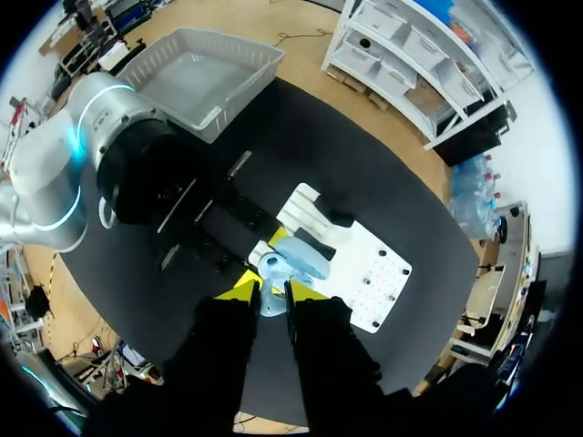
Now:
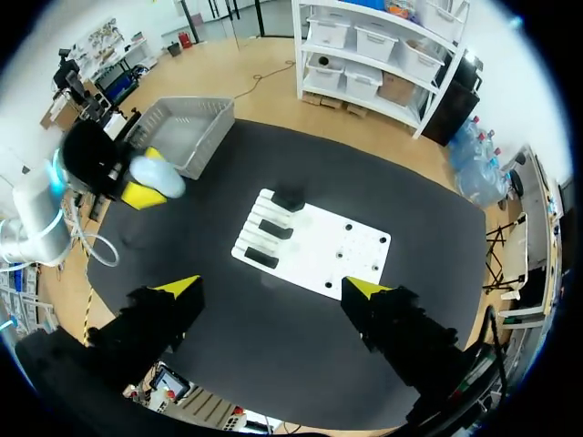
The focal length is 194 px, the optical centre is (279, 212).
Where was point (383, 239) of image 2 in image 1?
[406, 271]
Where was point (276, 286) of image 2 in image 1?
hidden
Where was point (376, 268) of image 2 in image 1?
[393, 298]
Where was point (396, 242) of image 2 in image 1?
[414, 275]
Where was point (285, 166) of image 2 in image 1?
[331, 159]
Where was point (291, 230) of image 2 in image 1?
[333, 251]
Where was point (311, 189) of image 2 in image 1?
[354, 199]
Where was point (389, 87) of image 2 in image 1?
[419, 93]
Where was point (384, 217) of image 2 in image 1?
[410, 244]
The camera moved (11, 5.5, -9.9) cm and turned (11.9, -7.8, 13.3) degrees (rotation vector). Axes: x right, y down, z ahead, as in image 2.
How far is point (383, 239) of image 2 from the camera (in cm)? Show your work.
Same point in image 1: (406, 271)
Lens distortion: too large to triangulate
Estimated depth: about 34.9 cm
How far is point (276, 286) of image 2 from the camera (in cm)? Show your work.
Same point in image 1: hidden, so can't triangulate
Estimated depth: about 34.8 cm
